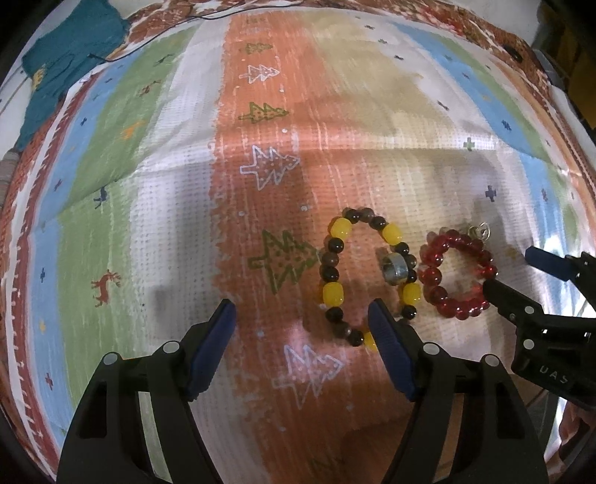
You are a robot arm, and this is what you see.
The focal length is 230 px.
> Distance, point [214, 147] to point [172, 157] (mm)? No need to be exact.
The distance is about 35mm.
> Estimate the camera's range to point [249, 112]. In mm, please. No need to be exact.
Close to 169mm.
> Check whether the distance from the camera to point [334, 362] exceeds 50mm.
yes
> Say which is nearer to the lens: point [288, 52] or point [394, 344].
Point [394, 344] is in front.
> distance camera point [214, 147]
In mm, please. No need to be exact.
The camera is 153mm from point [214, 147].
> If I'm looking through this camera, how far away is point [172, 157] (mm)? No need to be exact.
Roughly 149mm from the viewpoint.
